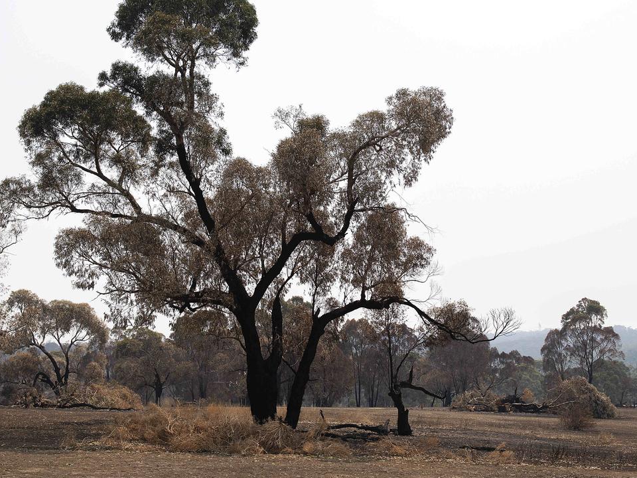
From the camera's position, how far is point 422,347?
2293cm

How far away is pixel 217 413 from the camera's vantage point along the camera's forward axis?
50.5 feet

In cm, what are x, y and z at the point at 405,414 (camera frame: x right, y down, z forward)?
(299, 607, 2001)

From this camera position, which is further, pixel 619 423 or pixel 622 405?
pixel 622 405

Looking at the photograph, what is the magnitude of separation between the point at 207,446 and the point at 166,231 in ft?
25.0

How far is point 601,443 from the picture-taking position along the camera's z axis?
1964 cm

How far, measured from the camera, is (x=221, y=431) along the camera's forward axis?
14.0 meters

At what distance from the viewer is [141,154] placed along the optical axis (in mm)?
20973

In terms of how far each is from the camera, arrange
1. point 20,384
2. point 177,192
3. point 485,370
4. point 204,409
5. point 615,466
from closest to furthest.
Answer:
1. point 615,466
2. point 204,409
3. point 177,192
4. point 20,384
5. point 485,370

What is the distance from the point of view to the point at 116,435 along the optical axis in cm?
1407

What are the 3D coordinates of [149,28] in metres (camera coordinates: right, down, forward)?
(-5.50, -6.87, 18.61)

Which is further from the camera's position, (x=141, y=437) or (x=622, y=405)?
(x=622, y=405)

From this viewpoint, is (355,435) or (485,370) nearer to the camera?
(355,435)

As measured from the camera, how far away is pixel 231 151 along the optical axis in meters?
21.5

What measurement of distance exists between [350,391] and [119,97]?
51.8 meters

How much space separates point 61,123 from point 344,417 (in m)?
18.9

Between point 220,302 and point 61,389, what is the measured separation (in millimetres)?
19142

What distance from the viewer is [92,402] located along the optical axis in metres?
30.5

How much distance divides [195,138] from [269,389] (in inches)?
347

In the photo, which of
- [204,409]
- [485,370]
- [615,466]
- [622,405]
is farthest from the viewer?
[485,370]

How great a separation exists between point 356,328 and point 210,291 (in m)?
50.5

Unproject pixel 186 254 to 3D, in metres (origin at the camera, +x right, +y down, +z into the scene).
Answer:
(-4.29, 0.51, 18.61)

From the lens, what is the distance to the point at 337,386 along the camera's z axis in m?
59.4
